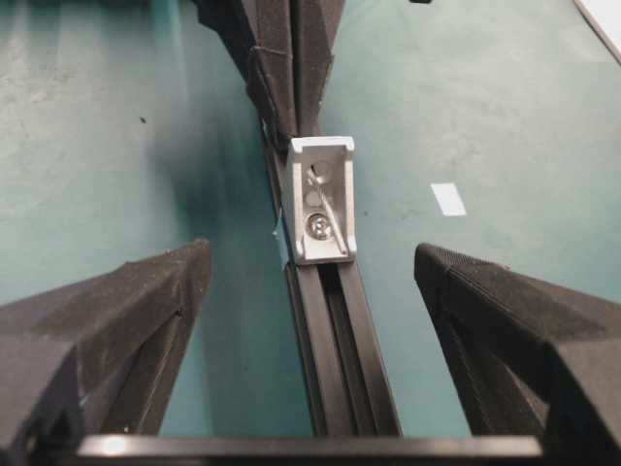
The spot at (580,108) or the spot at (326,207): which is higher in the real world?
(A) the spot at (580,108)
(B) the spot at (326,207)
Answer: B
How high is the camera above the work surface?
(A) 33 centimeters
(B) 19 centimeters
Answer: B
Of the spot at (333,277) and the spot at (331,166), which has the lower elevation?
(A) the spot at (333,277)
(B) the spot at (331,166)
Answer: A
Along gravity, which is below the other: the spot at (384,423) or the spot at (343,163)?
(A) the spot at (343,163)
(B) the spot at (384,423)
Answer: B
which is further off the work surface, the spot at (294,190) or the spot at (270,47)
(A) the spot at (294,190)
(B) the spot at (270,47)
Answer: B
